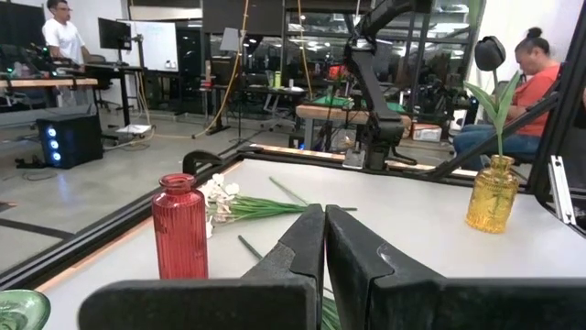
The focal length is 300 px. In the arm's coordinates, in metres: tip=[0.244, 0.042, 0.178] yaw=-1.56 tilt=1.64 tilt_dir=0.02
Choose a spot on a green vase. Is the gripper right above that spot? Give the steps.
Green vase: at (25, 305)
Spot straight below the gripper: below the image
Offset right in the image: about -0.132 m
Offset up in the image: about 0.013 m
Image right, in the arm's axes = (cos(yaw), sin(yaw)) = (cos(-1.56), sin(-1.56)) = (0.011, -1.000)
Image up, in the arm's axes = (-sin(yaw), cos(yaw)) = (1.000, 0.011)
Move = offset right * image right + offset up * image up = -0.132 * (0.011, -1.000) + 0.013 * (1.000, 0.011) = (0.012, 0.132) m
New position = tip + move = (0.244, 0.042) + (0.012, 0.132) = (0.256, 0.174) m
Length of the move = sqrt(0.012^2 + 0.132^2) = 0.133 m
Lined up (within 0.02 m)? 0.133 >= 0.02, so no
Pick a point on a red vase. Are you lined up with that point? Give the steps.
Red vase: at (179, 203)
Spot straight below the gripper: below the image
Offset right in the image: about -0.119 m
Offset up in the image: about 0.166 m
Image right, in the arm's axes = (cos(yaw), sin(yaw)) = (cos(-1.56), sin(-1.56)) = (0.011, -1.000)
Image up, in the arm's axes = (-sin(yaw), cos(yaw)) = (1.000, 0.011)
Move = offset right * image right + offset up * image up = -0.119 * (0.011, -1.000) + 0.166 * (1.000, 0.011) = (0.165, 0.121) m
New position = tip + move = (0.244, 0.042) + (0.165, 0.121) = (0.409, 0.163) m
Length of the move = sqrt(0.165^2 + 0.121^2) = 0.205 m
Lined up (within 0.02 m)? 0.205 >= 0.02, so no
